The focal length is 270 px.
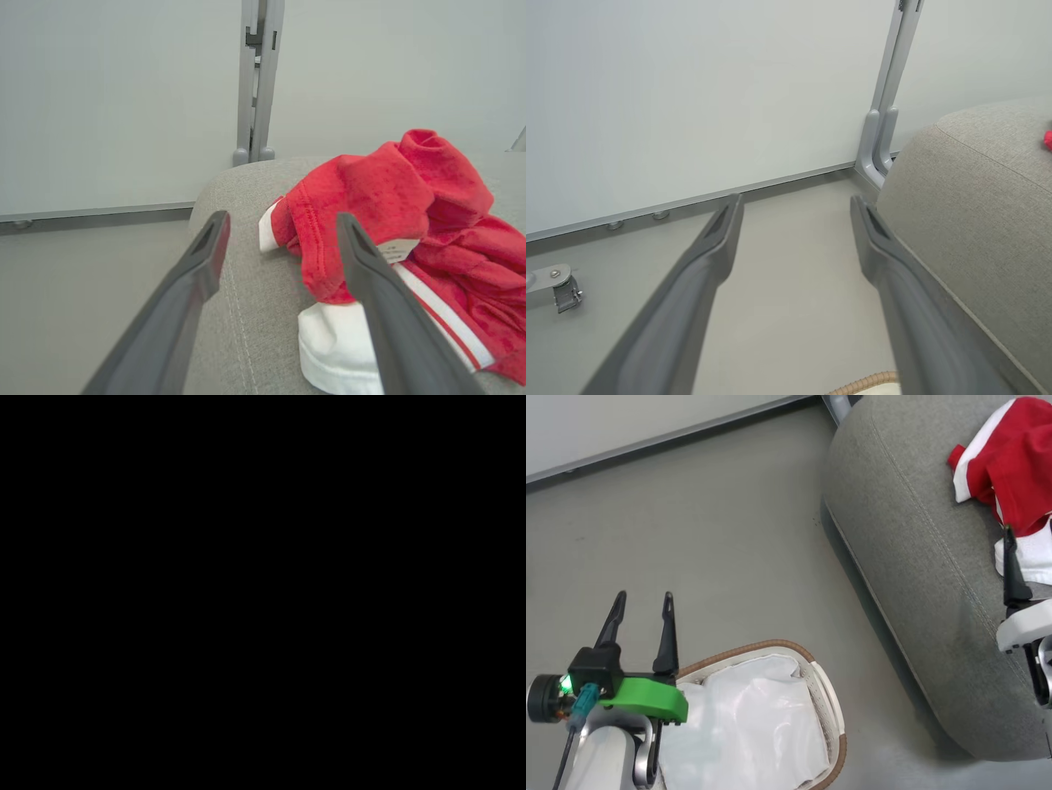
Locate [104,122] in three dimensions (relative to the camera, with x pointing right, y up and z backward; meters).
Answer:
(-0.334, 0.158, -0.569)

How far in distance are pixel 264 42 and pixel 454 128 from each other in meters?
0.688

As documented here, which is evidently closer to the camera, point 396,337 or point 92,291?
point 396,337

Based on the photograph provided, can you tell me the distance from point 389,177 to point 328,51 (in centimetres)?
53.2

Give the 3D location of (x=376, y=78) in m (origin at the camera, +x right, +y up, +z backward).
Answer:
(0.288, 0.303, -0.668)

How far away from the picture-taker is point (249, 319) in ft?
0.737

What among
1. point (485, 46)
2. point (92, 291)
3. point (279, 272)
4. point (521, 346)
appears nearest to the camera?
point (521, 346)

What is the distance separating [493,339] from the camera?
6.52 inches

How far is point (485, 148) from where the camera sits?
93.3 cm

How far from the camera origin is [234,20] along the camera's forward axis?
20.65 inches

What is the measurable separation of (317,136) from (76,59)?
554 millimetres

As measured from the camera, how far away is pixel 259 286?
9.56 inches

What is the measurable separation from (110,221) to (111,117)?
0.324 meters

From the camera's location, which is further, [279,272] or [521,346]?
[279,272]

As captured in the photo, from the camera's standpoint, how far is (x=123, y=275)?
62.8 centimetres

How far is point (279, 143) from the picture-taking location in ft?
2.351

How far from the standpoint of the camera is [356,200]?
189mm

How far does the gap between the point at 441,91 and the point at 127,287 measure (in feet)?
3.166

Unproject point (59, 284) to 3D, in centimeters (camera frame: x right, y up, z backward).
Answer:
(-44.7, -19.2, -59.3)

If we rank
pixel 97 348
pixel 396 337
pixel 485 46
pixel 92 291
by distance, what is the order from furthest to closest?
pixel 485 46, pixel 92 291, pixel 97 348, pixel 396 337

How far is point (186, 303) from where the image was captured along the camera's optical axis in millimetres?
74

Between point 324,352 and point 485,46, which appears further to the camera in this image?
point 485,46

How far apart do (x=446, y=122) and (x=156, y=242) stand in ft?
3.059
